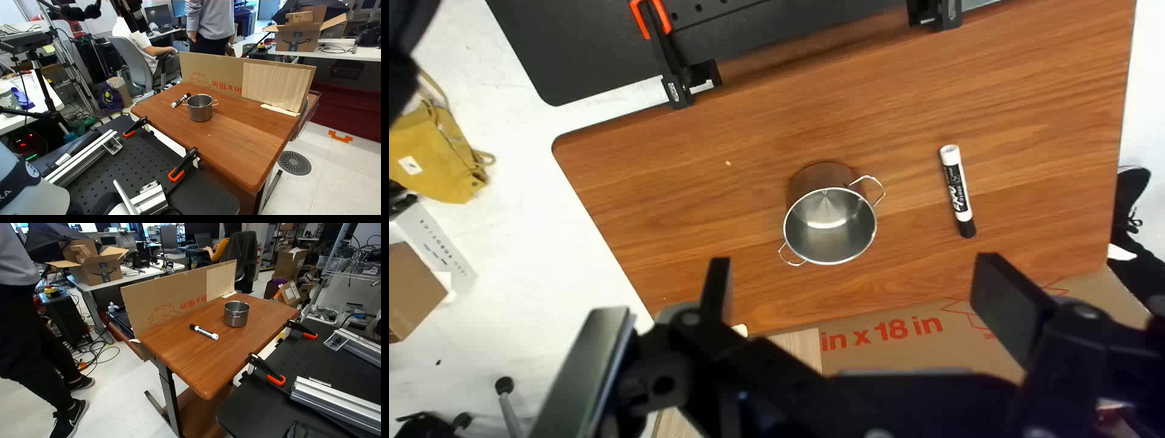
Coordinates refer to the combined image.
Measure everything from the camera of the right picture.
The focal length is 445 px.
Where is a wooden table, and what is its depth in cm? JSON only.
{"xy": [679, 181], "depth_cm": 52.7}
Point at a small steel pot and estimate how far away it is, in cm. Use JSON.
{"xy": [829, 236], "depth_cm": 53.2}
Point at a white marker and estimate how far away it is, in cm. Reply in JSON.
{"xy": [956, 185], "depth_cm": 49.8}
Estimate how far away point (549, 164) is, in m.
1.410
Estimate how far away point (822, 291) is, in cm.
60.7
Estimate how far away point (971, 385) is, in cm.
9.2
